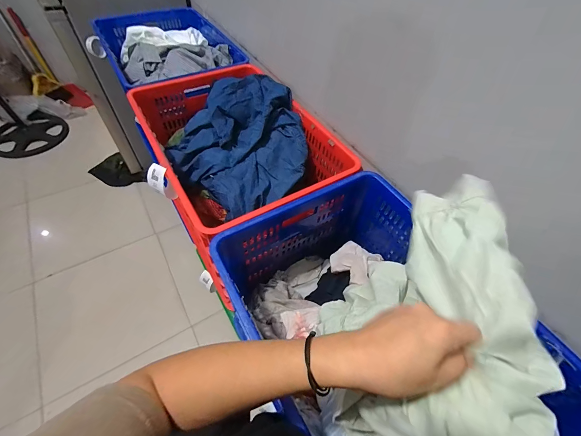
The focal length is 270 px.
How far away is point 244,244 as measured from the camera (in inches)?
22.57

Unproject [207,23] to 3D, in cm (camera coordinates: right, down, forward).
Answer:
(-35.3, -82.5, 114.3)

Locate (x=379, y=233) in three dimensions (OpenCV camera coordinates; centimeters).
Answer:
(23.4, 4.0, 70.8)

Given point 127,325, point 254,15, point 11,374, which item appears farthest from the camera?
point 127,325

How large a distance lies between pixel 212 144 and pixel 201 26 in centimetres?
76.8

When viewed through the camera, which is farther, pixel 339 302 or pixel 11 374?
pixel 11 374

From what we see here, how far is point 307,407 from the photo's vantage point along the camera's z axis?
0.573 meters

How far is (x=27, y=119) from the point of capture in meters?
2.072

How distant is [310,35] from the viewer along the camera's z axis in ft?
3.319

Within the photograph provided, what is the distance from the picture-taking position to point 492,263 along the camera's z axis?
0.845 feet

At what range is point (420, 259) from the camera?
1.079 ft

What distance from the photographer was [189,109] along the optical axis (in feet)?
3.101

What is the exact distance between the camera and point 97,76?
1.348 m

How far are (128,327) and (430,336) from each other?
5.901 ft

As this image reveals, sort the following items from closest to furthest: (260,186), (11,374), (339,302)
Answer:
(339,302) → (260,186) → (11,374)

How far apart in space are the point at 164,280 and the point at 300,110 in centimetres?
141.6

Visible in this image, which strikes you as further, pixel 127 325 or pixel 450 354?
pixel 127 325

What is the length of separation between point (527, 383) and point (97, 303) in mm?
1814

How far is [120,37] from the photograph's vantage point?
3.731ft

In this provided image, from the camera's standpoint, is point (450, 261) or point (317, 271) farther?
point (317, 271)

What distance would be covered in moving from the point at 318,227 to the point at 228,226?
0.260 meters

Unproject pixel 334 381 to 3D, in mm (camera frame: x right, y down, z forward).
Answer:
(37, 137, 226)

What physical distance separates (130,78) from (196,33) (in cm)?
41.3
